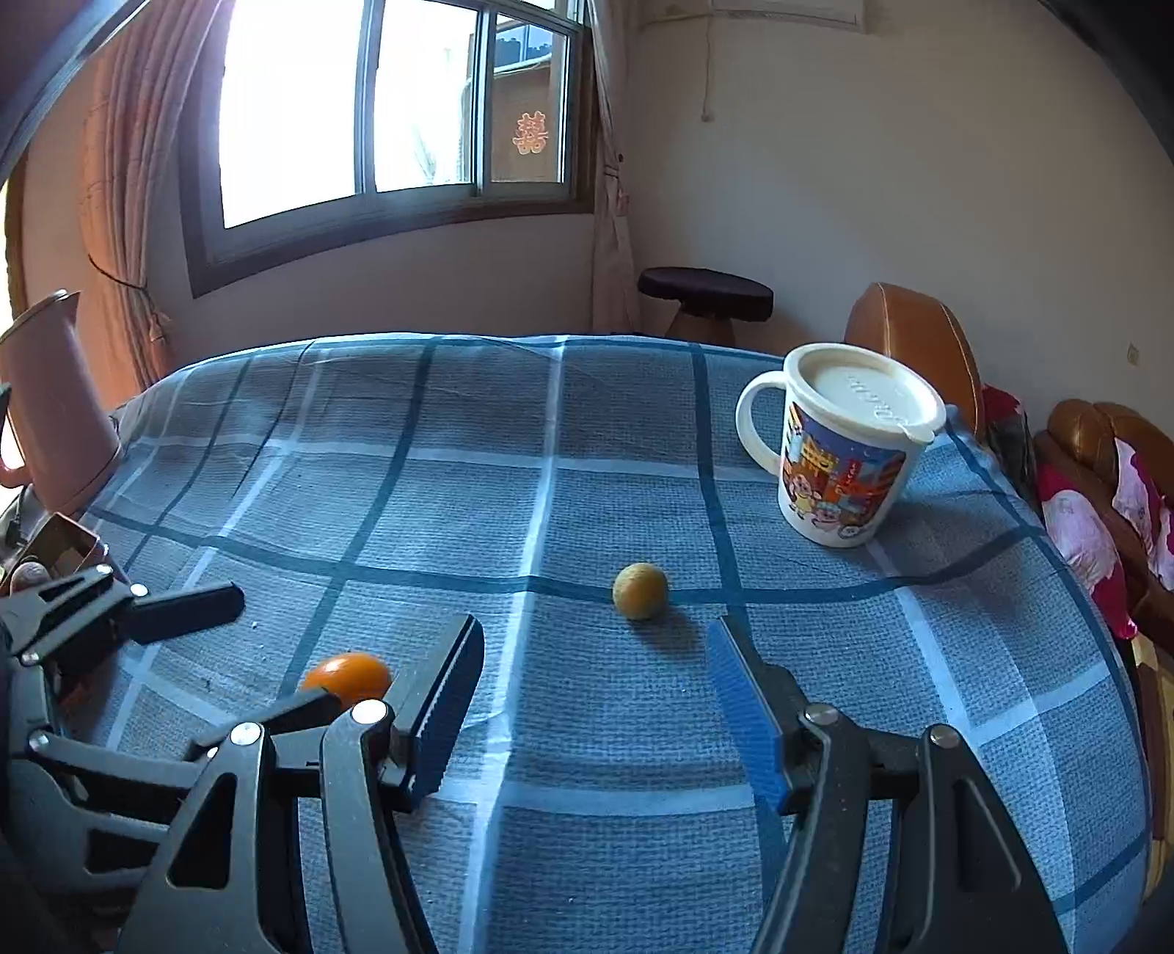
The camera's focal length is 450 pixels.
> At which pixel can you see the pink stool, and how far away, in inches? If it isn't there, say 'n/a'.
n/a
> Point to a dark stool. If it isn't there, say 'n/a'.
(705,294)
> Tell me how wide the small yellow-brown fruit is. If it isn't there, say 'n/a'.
1.0in.
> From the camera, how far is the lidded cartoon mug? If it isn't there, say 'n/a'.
7.8in.
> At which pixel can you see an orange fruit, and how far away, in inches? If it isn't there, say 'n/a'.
(345,676), 5.5in
